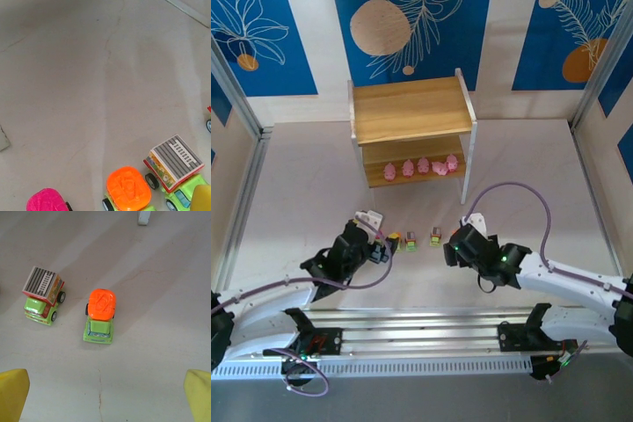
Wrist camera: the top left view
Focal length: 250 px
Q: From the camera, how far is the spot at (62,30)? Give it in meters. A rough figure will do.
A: 0.31 m.
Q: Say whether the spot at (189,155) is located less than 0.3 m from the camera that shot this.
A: Yes.
